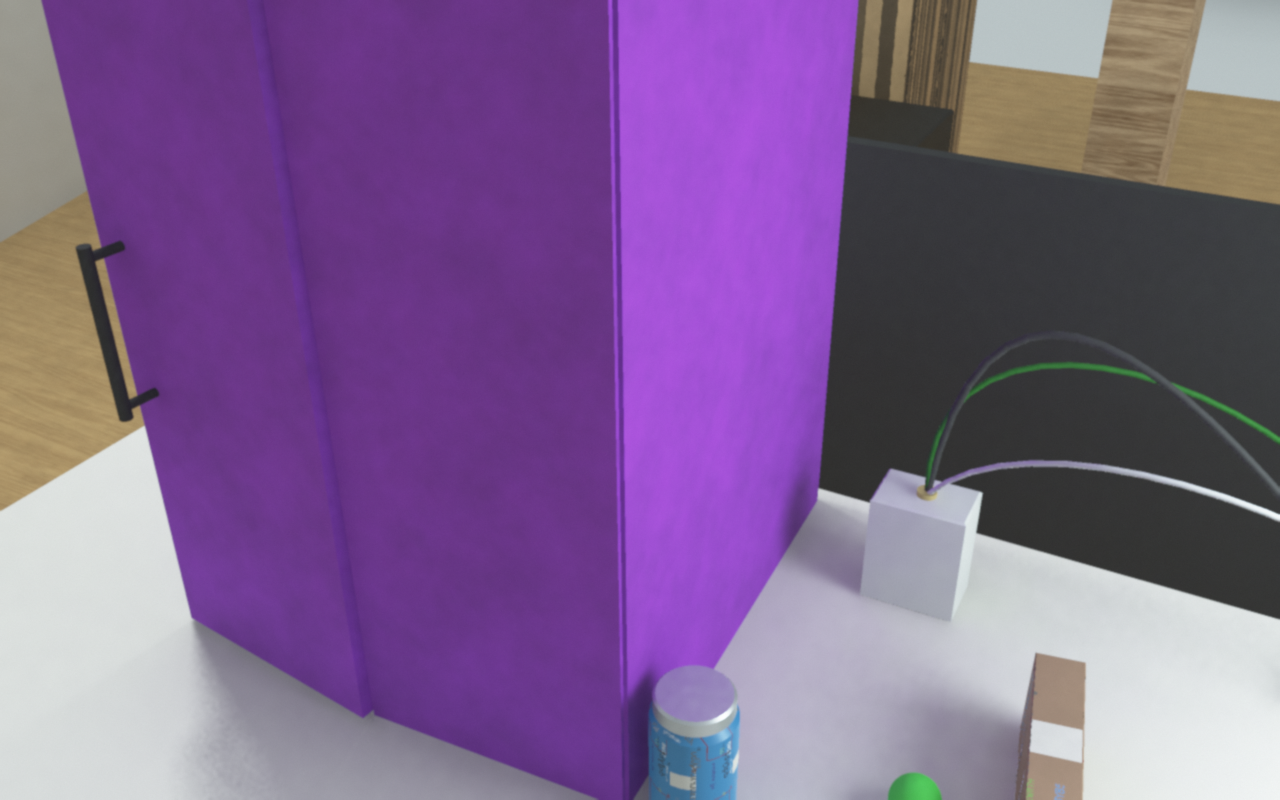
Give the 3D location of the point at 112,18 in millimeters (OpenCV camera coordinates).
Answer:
(-349, -252, 821)

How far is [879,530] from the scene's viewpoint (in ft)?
3.68

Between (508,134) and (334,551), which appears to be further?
(334,551)

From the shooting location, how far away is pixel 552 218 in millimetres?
724

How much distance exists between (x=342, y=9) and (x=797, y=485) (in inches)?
26.18

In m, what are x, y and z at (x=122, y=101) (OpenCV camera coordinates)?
(-0.356, -0.205, 0.855)

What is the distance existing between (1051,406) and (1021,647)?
0.41m

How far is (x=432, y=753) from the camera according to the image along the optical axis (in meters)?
1.00

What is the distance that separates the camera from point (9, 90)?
3.62m

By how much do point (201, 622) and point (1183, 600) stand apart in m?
0.91

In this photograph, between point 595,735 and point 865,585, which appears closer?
point 595,735

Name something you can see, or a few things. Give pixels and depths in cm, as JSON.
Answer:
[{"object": "jar", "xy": [693, 736], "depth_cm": 86.9}]

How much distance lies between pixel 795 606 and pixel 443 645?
35.7cm

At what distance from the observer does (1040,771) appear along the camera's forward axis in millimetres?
873

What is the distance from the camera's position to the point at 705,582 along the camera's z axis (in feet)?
3.30

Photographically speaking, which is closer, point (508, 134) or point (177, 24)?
point (508, 134)

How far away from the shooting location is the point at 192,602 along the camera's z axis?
112.5cm

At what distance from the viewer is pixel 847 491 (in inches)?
63.87
